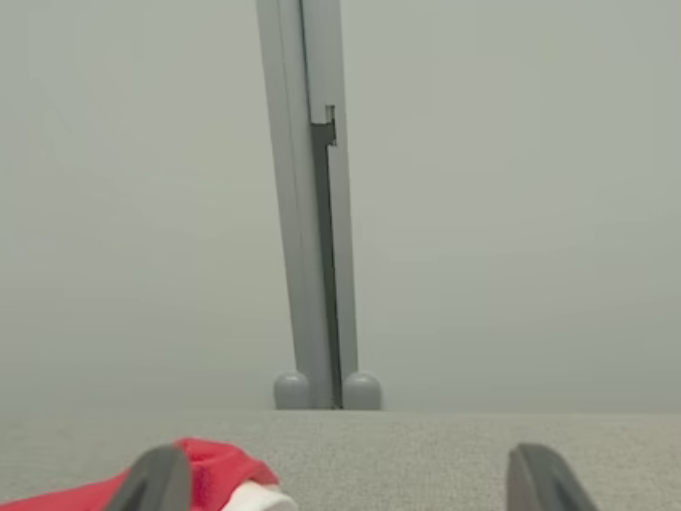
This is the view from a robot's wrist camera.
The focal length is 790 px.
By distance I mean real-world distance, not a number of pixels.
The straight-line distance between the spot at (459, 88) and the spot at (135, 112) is 0.294 meters.
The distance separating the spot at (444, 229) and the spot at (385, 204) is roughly 0.060 meters.
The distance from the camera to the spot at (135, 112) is 0.760 meters.
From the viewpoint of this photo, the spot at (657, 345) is 0.761 meters away.
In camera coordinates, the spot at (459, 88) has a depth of 0.716 meters.
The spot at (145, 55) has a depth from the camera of 0.742 meters.
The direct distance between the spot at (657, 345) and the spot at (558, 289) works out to 0.113 meters.
